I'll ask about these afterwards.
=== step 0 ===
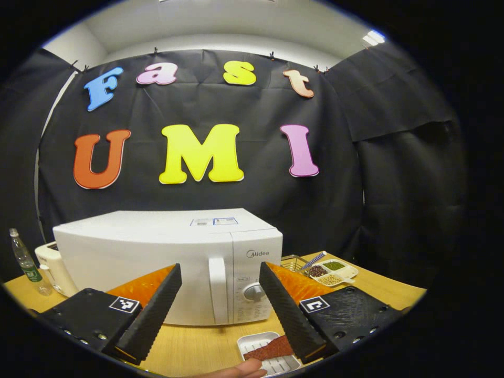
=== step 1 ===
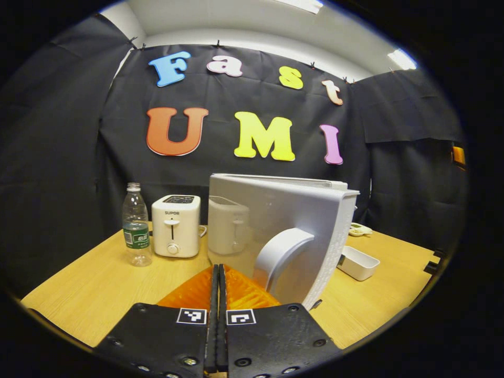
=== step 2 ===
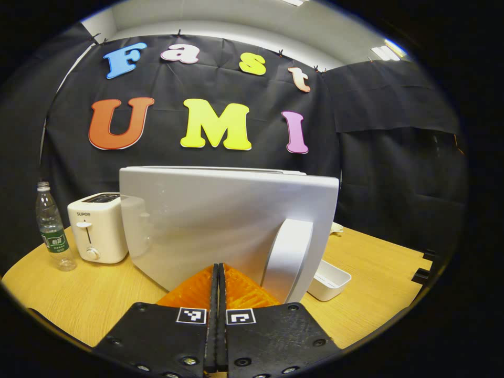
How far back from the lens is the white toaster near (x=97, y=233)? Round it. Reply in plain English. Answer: Roughly 21 cm from the viewpoint.
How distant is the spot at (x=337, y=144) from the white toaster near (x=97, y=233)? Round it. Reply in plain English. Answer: Close to 133 cm.
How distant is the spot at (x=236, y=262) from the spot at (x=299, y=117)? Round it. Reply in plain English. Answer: I'd say 100 cm.
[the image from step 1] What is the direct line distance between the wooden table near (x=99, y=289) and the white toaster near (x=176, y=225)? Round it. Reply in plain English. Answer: Approximately 25 cm.
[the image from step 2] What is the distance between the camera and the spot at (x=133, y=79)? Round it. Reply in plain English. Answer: The depth is 49 cm.
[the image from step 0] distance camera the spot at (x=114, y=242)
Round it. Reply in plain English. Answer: 16 cm.
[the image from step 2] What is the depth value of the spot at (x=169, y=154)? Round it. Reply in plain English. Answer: I'd estimate 63 cm.
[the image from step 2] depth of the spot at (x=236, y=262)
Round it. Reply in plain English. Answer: The depth is 14 cm.
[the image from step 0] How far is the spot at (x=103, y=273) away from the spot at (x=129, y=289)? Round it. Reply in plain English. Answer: Straight line: 18 cm.
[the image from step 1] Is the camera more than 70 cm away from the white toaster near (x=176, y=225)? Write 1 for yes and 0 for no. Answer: 0
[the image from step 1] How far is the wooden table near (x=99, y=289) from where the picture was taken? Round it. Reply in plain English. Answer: About 15 cm from the camera.
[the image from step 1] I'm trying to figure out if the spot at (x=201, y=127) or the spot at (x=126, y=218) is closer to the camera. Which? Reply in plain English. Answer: The spot at (x=126, y=218) is closer.
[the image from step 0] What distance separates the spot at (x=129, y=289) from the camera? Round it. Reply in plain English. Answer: The camera is 8 cm from the spot at (x=129, y=289).
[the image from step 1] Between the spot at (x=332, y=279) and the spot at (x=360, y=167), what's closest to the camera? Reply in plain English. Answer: The spot at (x=332, y=279) is in front.
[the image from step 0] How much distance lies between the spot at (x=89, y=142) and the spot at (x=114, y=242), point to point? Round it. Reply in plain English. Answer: Approximately 68 cm.
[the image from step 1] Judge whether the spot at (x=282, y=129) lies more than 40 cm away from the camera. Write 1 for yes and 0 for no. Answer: 1
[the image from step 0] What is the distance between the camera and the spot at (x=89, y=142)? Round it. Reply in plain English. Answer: About 45 cm.
